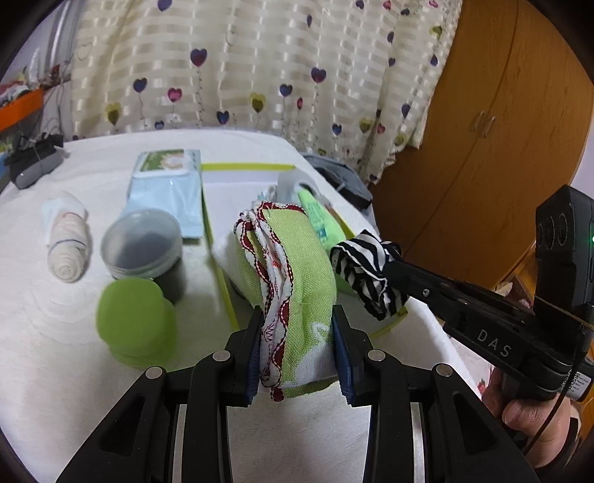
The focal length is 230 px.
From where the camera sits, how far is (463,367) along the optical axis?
0.202 meters

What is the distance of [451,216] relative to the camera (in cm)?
76.2

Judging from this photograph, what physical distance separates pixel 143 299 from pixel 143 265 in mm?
31

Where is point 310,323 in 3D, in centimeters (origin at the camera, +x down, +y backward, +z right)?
(3.2, -10.0, 0.6)

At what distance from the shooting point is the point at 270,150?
18.38 inches

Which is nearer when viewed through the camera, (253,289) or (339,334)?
(339,334)

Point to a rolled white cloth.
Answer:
[69, 242]

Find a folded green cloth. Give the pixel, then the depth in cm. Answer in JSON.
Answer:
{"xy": [297, 275], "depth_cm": 10.9}

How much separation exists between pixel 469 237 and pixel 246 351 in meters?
0.936

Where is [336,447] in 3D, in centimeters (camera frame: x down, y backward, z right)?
(14.9, -12.5, 3.0)

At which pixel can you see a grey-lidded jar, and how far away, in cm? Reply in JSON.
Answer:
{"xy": [143, 243], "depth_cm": 14.3}

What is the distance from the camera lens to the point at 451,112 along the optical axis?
0.644 m

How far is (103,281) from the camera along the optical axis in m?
0.163

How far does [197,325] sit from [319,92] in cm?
87.8

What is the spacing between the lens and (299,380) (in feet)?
0.289

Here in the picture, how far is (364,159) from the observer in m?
0.968

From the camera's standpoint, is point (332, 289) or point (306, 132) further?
point (306, 132)

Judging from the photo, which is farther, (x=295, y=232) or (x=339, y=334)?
(x=295, y=232)

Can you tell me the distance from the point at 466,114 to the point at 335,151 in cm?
60.0

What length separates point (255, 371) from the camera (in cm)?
8.1
